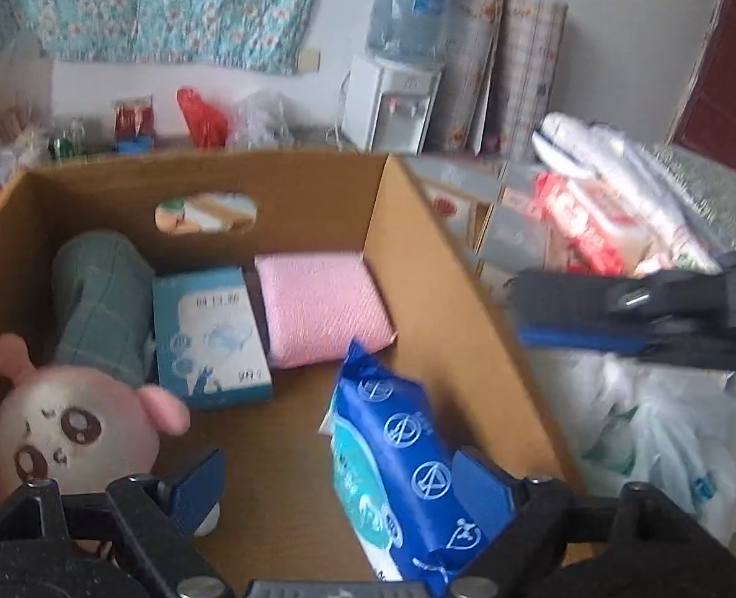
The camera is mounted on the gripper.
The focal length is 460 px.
distance from camera to the open cardboard box at (433, 271) = 26.7 cm
camera depth of the white plastic bag at (663, 438) = 20.6 cm
the blue carton at (209, 339) camera distance = 29.6 cm
depth at the green plaid pillow at (104, 308) = 25.9 cm
the round plush toy at (67, 426) camera distance = 17.1 cm
